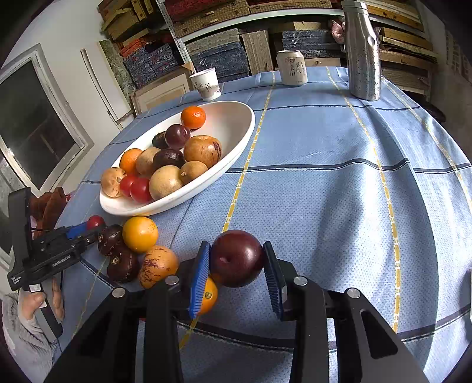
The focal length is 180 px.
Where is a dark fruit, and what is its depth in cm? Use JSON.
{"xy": [236, 255], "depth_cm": 10.7}
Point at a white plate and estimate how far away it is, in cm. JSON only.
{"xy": [230, 120], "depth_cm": 26.8}
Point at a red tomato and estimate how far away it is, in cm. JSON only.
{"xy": [125, 185], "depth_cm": 21.0}
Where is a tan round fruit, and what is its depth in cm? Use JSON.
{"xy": [161, 261], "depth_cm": 12.6}
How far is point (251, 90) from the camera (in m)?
0.398
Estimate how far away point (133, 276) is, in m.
0.147
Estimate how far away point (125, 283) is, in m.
0.150
